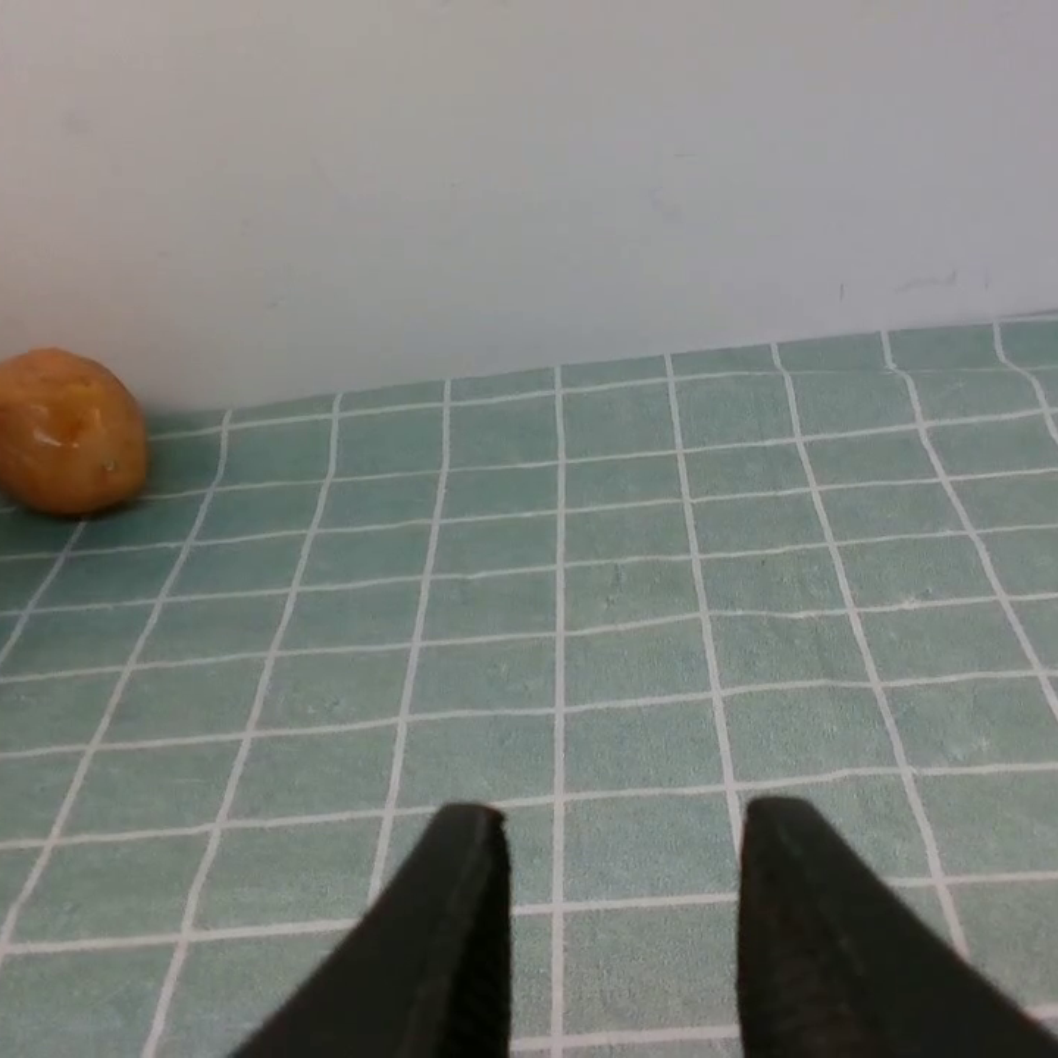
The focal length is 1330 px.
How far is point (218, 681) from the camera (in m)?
0.43
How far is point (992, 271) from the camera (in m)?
0.56
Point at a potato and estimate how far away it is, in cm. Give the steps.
Location: (52, 428)
Endpoints: (32, 507), (84, 357)
Span in pixels = √((84 - 32)² + (507 - 357)²) = 159 px
True span ≈ 6.1 cm
Distance = focal length × true span / span in pixels = 1330 × 6.1 / 159 = 51.0 cm
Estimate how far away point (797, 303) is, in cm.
57.1
